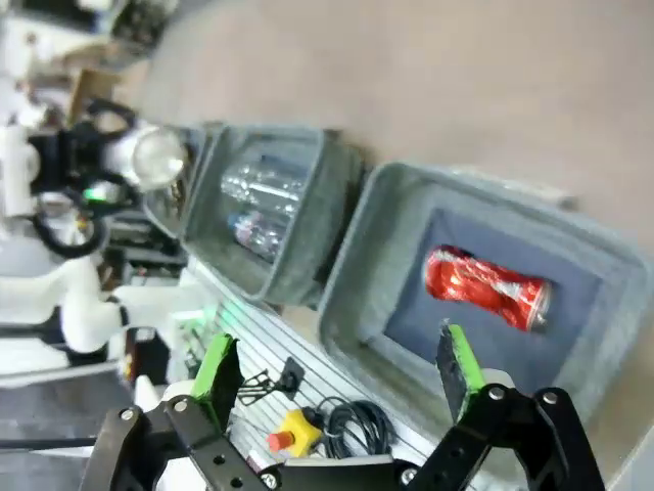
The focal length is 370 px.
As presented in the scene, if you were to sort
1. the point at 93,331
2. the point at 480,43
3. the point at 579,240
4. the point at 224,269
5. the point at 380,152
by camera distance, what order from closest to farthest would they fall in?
the point at 579,240, the point at 480,43, the point at 380,152, the point at 224,269, the point at 93,331

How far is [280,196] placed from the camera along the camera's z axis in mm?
563

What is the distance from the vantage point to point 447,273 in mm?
346

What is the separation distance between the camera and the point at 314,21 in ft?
1.906

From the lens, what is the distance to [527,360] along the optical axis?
0.317 m

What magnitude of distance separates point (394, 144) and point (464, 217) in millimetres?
139

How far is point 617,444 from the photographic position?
24.0 centimetres

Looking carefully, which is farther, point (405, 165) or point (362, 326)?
point (362, 326)

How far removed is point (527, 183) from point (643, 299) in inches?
6.79

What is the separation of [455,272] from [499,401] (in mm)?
256

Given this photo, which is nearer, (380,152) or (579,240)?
(579,240)

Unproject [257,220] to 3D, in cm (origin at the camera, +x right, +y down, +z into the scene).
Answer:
(-11.1, -5.1, 57.4)

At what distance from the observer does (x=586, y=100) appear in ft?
0.944

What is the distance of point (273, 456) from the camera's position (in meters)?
0.752

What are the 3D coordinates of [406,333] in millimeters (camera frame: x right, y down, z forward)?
(91, 94, 416)

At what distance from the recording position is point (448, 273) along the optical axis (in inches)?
13.61

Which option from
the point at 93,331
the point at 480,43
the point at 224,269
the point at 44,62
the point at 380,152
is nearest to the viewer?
the point at 480,43

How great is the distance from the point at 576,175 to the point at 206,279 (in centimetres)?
94.3

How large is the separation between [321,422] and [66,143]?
63.1cm

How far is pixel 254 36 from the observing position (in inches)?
28.23

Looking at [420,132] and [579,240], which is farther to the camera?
[420,132]

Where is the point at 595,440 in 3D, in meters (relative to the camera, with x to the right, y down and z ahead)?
(0.258, 0.181, 0.258)

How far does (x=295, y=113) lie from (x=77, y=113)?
7.013ft
